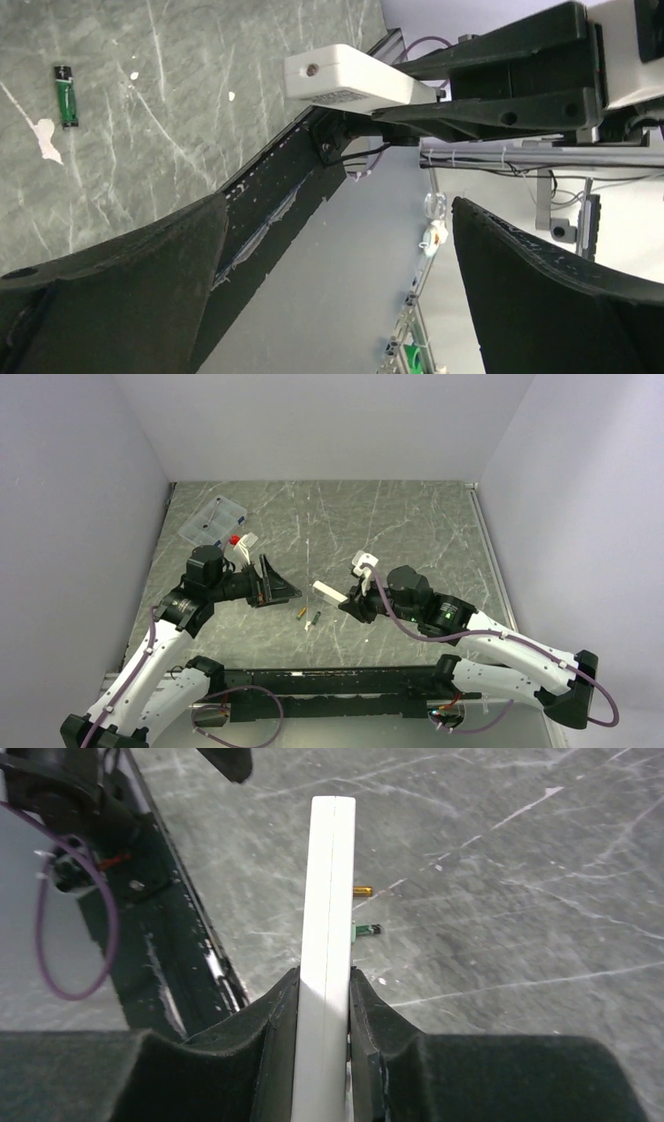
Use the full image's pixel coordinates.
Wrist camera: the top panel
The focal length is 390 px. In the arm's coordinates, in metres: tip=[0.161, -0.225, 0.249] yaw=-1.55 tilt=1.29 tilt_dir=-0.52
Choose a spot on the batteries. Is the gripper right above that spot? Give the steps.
Batteries: pixel (67, 99)
Going straight down, the gripper lands at: (41, 194)
Offset right in the image ≈ 0.006 m
Offset up in the image ≈ 0.068 m
Image right, in the arm's axes = (cos(yaw), sin(yaw)) = (cos(-1.55), sin(-1.55)) = (0.021, -1.000)
Image up, in the arm's axes = (-sin(yaw), cos(yaw)) = (1.000, 0.021)
Move = offset right × image right + offset up × image up = 0.006 × (0.021, -1.000) + 0.068 × (1.000, 0.021) = (0.068, -0.005) m
Goal = tip + move = (0.161, -0.225) + (0.068, -0.005) = (0.229, -0.230) m
Distance to move = √(0.068² + (-0.005)²) = 0.068 m
Lined up (within 0.02 m)? 0.068 ≥ 0.02, so no
